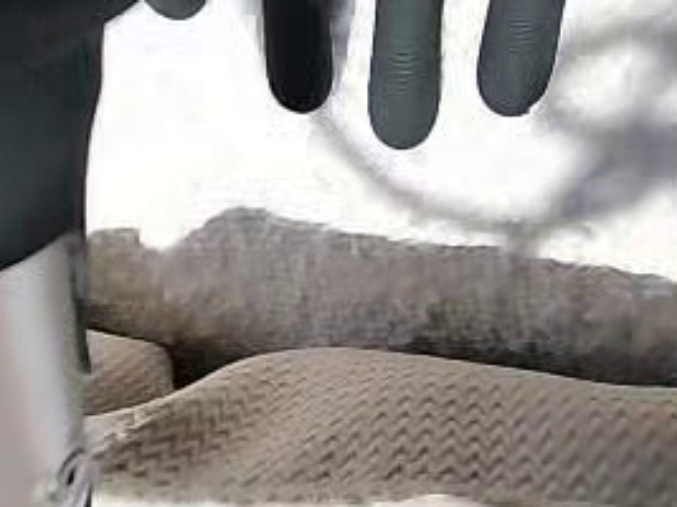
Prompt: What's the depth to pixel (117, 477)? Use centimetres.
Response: 16.4

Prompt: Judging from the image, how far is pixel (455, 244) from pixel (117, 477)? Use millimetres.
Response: 85

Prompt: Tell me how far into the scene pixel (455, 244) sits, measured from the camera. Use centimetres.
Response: 17.5

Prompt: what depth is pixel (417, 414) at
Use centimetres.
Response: 16.1

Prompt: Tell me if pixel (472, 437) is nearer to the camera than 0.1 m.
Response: No.

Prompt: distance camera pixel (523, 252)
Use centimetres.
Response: 17.1

